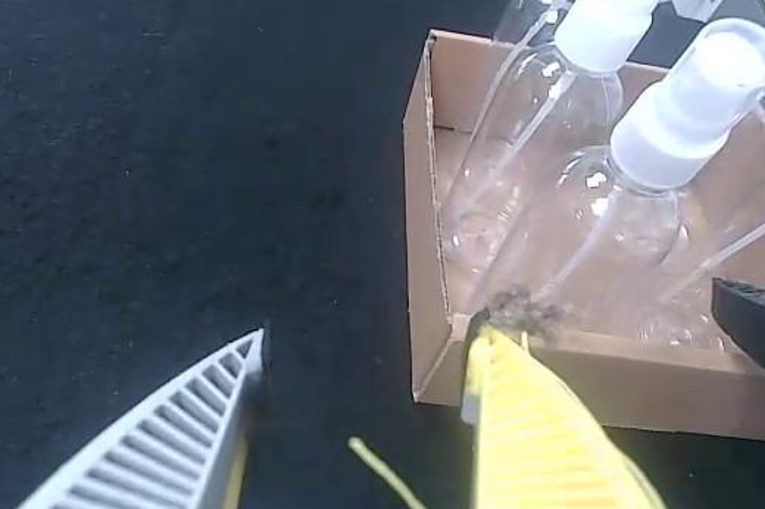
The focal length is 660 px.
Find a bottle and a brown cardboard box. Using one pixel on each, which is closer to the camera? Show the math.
Bottle: pixel (600, 222), depth ≈ 18.8 cm
Brown cardboard box: pixel (650, 387), depth ≈ 22.6 cm
Depths: 18.8 < 22.6
Closer: bottle
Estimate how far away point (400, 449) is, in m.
0.230
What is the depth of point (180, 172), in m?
0.287
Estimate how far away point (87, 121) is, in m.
0.296
